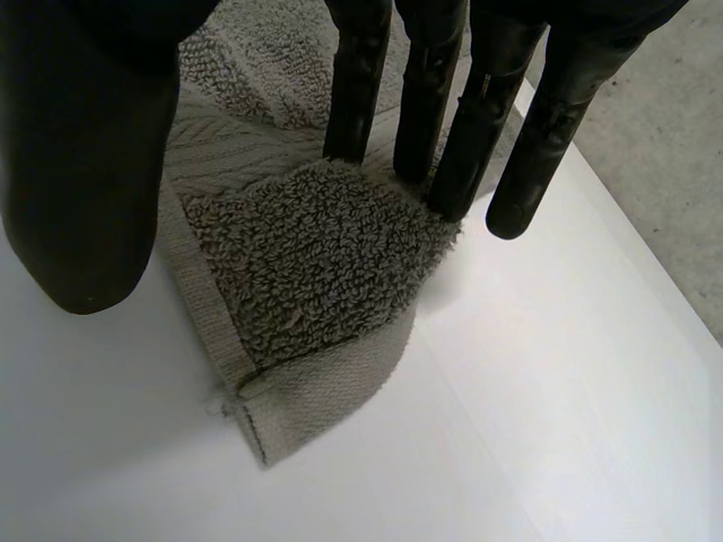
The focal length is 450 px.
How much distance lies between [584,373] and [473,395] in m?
0.101

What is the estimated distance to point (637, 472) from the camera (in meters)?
0.211

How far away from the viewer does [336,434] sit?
4.53 inches

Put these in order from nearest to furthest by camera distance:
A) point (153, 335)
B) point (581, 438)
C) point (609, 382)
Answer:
point (153, 335)
point (581, 438)
point (609, 382)

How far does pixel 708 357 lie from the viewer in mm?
453

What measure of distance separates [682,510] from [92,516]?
26.8 cm

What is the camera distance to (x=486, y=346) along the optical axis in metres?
0.180

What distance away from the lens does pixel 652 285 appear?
45.1cm

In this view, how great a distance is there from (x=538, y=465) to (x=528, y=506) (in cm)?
1.9

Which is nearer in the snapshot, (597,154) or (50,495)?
(50,495)

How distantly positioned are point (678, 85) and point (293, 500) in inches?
25.18

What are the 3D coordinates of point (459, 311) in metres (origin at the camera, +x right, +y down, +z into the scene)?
(0.041, 0.018, 0.180)

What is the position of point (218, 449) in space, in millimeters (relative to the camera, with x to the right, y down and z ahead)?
(-30, 39, 95)

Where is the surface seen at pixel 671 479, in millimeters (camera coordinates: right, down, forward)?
(166, 112, 233)

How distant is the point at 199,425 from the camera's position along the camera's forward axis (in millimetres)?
95

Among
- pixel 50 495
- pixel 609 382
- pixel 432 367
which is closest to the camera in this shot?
pixel 50 495

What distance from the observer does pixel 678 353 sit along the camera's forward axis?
374mm

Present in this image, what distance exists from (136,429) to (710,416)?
41.4 centimetres

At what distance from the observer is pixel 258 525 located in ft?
0.305

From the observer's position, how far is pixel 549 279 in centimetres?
26.0

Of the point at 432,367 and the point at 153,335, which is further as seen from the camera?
the point at 432,367

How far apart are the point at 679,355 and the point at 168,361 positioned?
1.389ft

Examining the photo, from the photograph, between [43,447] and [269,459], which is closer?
[43,447]
